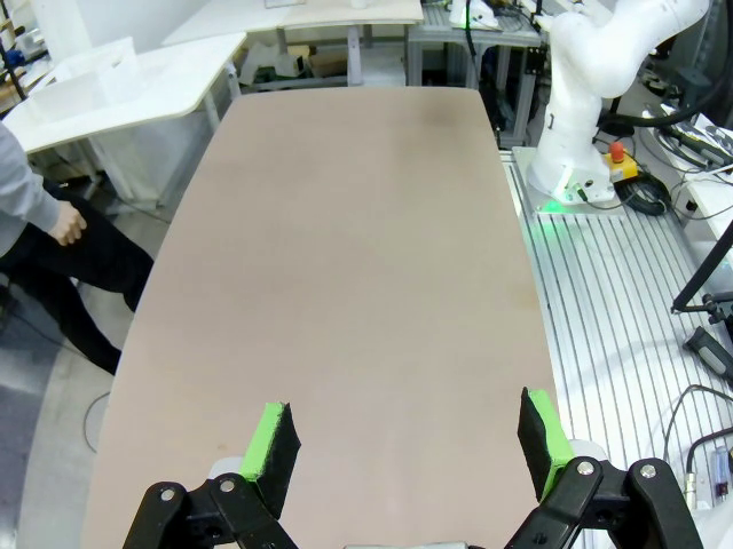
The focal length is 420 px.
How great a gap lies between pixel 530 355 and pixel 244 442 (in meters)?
0.375

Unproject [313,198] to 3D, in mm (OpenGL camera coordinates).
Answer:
(-95, 147, -702)

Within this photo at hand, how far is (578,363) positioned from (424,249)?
1.098 ft

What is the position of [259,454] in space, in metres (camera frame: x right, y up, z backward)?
(-0.030, -0.046, -0.104)

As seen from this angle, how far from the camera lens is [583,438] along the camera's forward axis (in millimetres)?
563

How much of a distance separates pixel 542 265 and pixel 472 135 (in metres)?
0.299

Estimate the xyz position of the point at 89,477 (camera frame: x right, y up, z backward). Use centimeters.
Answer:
(-104.7, -73.1, -119.4)

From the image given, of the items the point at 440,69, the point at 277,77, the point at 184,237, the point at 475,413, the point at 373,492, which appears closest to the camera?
the point at 373,492

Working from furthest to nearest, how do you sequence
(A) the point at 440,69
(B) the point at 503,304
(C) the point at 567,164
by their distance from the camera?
(A) the point at 440,69
(C) the point at 567,164
(B) the point at 503,304

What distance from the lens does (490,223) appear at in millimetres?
649

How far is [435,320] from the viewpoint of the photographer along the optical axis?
54.6 centimetres

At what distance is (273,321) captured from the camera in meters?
0.557

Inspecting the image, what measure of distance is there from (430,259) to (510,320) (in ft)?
0.491

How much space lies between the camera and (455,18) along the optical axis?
1.652m

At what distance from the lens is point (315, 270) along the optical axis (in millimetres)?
607

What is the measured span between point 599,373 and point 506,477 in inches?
12.80

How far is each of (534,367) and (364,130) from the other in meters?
0.575

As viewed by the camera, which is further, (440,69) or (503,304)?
(440,69)

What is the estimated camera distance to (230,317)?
56.5 cm

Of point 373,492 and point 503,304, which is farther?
point 503,304

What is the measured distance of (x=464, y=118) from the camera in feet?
2.751

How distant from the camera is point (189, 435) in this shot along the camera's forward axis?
46.2 centimetres

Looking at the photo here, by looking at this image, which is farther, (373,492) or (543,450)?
(373,492)
